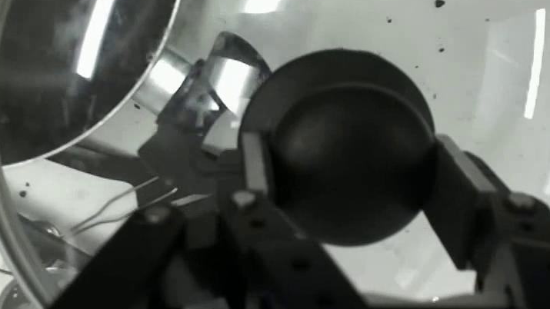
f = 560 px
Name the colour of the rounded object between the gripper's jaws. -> It is black.
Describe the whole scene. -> The view looks past a dark gripper whose jaws are closed around a smooth, rounded dark object. Behind it is a pale, glossy surface with bright reflections and a few dark specks. On the left are a large dark round item with a shiny rim, some shiny curved pieces and thin wire-like parts.
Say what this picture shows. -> A gripper holds a dark, rounded object above a pale, shiny surface, with other kitchen-like items lying to the left.
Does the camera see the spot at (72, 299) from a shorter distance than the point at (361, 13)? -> yes
